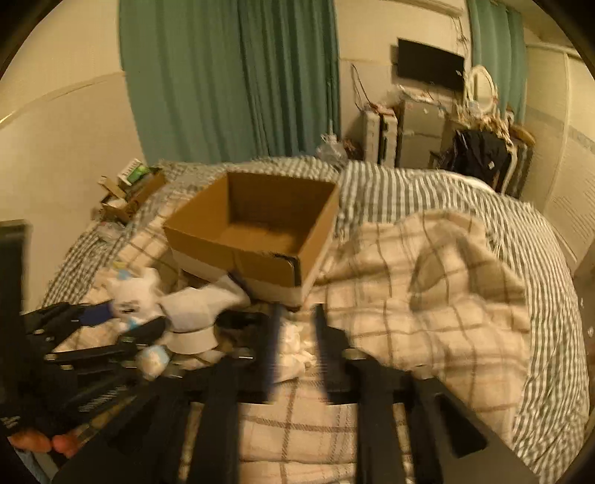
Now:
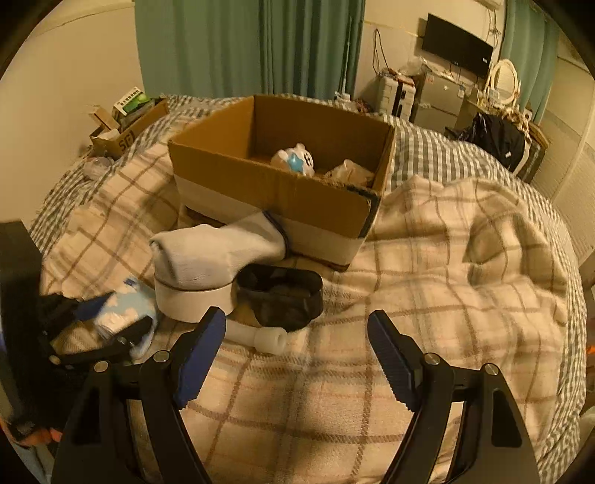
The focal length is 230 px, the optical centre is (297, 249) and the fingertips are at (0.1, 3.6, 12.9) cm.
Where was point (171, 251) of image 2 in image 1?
[169, 310]
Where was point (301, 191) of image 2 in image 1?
[247, 259]
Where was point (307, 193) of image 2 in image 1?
[252, 261]
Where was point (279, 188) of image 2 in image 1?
[235, 259]
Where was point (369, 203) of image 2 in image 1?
[290, 264]
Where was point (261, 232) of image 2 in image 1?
[229, 288]
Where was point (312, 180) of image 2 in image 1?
[252, 252]
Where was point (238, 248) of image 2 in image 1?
[213, 301]
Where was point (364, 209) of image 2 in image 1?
[290, 268]
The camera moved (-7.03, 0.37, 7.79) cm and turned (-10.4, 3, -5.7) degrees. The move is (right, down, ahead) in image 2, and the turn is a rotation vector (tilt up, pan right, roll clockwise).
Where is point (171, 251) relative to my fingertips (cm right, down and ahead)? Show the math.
In image 1: (169, 310)
Lens distortion: too large to triangulate
Depth by eye ≈ 15.1 cm
Right of the camera ≈ -9.2 cm
Down from the camera ≈ 0.2 cm
Offset = (right, down, depth) - fingertips = (-9.2, 0.2, 15.1) - (0.1, 3.6, 12.9) = (-9.3, -3.4, 2.2) cm
Would the fingertips close on that exact spot? no
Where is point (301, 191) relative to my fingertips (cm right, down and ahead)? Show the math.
In image 1: (247, 259)
Lens distortion: small
With the camera's turn undone = (247, 259) rotated by (10.4, -3, 5.7) degrees = (235, 211)
Disparity in x = 235 - 301 = -66 px
Pixels from centre = 235 - 297 = -62 px
Depth = (focal length * move right - pixels from centre * move ahead) / disparity = (230 * (-7.03) - (-62) * 7.79) / (-66) = (-1616.9 - (-482.98)) / (-66) = -1133.92 / (-66) = 17.2 cm
Right of the camera = (x - centre x) * depth / focal length = (301 - 297) * 17.2 / 230 = 0.3 cm
Down from the camera = (y - centre y) * depth / focal length = (191 - 249) * 17.2 / 230 = -4.3 cm
Offset = (right, down, depth) - fingertips = (0.3, -4.3, 17.2) - (0.1, 3.6, 12.9) = (0.2, -7.9, 4.3) cm
Would the fingertips close on that exact spot? no
